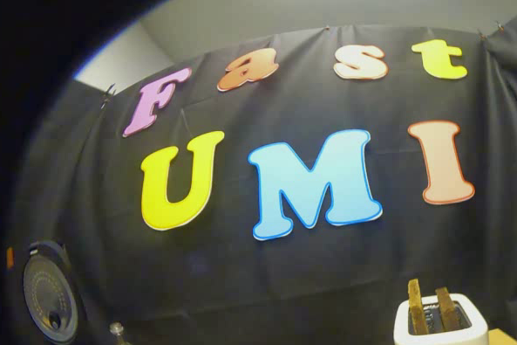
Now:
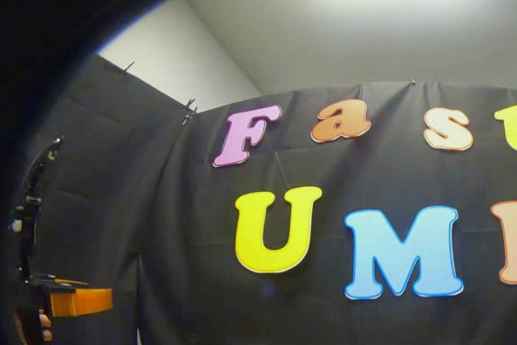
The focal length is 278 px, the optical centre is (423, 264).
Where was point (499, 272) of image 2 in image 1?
[422, 192]
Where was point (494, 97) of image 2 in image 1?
[413, 34]
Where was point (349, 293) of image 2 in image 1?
[257, 233]
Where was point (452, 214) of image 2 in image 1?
[363, 136]
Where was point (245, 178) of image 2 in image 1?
[152, 141]
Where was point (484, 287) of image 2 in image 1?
[406, 210]
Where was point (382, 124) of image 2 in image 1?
[291, 65]
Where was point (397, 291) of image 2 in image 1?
[309, 223]
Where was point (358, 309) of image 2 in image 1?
[270, 251]
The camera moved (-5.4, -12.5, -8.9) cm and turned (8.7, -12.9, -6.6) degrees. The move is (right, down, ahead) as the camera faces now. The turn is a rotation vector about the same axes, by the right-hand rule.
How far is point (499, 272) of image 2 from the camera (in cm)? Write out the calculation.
In image 1: (422, 192)
Lens distortion: too large to triangulate
Depth by eye ≈ 87.8 cm
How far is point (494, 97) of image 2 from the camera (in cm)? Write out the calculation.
In image 1: (413, 34)
Lens distortion: too large to triangulate
Depth by eye ≈ 104.7 cm
